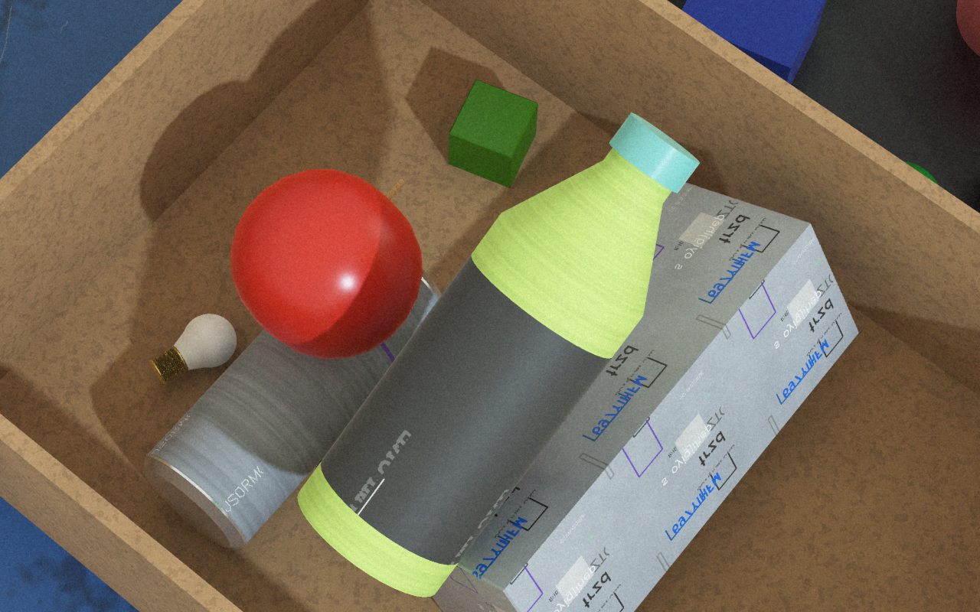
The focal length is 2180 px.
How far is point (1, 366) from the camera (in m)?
0.91
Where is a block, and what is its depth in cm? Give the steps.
Pixel: (492, 133)
Edge pixels: (476, 175), (508, 92)
Size in the image = √((508 - 476)² + (175 - 92)²) = 89 px
Real size ≈ 4.0 cm
Distance from the camera = focal length × real size / size in the image = 2180 × 4.0 / 89 = 98.0 cm
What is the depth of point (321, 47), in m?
0.98
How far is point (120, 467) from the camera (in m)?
0.90
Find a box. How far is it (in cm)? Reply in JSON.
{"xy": [666, 415], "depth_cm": 82.2}
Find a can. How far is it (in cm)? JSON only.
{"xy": [266, 429], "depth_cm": 85.6}
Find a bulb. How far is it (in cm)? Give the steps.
Pixel: (197, 347)
Edge pixels: (165, 382), (228, 322)
Size in the image = √((228 - 165)² + (382 - 322)²) = 87 px
Real size ≈ 3.7 cm
Distance from the camera = focal length × real size / size in the image = 2180 × 3.7 / 87 = 92.7 cm
